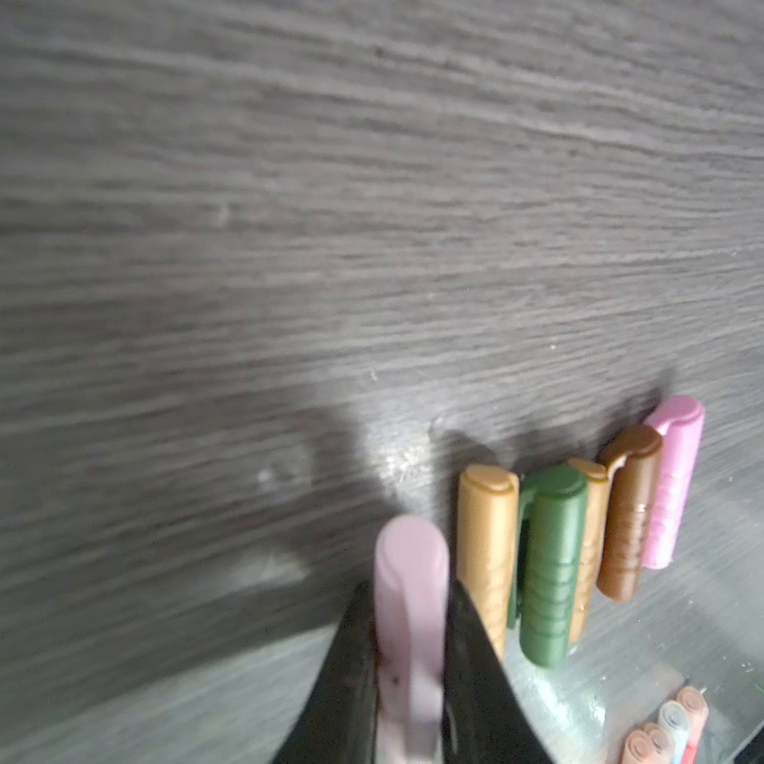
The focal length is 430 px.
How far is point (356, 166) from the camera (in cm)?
6.5
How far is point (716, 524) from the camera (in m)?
0.19
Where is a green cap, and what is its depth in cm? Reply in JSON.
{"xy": [550, 563], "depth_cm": 10.6}
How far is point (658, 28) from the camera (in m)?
0.08
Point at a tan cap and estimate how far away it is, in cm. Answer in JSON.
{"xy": [486, 529], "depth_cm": 9.4}
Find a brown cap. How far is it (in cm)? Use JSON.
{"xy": [630, 516], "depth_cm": 12.5}
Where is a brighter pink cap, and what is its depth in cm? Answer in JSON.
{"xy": [670, 482], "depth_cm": 12.9}
